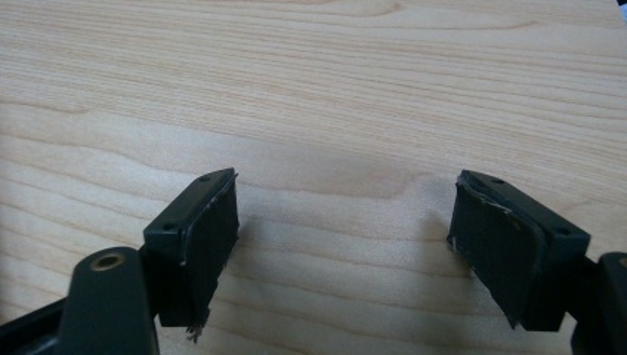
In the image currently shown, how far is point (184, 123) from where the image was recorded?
0.126 meters

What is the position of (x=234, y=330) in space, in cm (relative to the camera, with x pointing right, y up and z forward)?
(-2.2, -4.3, 9.0)

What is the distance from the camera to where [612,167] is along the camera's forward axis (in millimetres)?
116

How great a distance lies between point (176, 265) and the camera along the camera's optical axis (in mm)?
64

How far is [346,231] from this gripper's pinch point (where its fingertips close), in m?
0.014

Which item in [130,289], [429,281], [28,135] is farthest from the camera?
[28,135]

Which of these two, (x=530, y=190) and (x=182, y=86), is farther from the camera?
(x=182, y=86)

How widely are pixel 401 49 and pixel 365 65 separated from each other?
2.0 centimetres

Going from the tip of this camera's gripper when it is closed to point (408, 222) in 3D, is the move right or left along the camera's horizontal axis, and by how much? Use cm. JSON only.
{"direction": "right", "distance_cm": 2.3}

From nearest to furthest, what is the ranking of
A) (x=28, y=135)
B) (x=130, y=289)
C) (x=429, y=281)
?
(x=130, y=289)
(x=429, y=281)
(x=28, y=135)

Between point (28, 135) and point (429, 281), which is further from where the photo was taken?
point (28, 135)

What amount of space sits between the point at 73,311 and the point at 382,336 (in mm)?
73

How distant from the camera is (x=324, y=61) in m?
0.142

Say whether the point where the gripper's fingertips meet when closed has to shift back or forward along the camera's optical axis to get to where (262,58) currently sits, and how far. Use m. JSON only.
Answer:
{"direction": "forward", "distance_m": 0.031}

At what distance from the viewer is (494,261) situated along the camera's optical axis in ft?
0.237

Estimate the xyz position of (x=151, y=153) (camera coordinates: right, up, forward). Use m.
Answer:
(-0.060, 0.009, 0.119)

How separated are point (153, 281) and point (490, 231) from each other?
7.4cm

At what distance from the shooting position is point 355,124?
0.125 metres

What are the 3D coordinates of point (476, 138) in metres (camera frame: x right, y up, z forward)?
(0.062, 0.015, 0.122)

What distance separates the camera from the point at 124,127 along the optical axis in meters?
0.125

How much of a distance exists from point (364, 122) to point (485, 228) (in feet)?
0.211

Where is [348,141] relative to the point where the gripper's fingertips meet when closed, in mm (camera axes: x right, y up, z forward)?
(4, 20, 9)

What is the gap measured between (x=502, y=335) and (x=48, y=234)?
0.467ft

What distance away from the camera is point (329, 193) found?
4.36 inches

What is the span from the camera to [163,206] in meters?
0.109

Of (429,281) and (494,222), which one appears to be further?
(429,281)

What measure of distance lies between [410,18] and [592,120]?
0.089 metres
